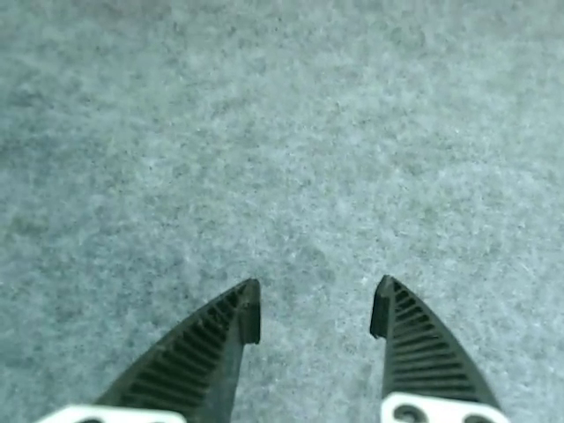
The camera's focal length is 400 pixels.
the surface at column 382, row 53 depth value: 187 millimetres
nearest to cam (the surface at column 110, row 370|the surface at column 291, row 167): the surface at column 110, row 370
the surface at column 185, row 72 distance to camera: 172 millimetres
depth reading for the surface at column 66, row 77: 165 millimetres
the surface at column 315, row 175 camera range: 166 millimetres
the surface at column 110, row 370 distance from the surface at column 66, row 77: 118 millimetres
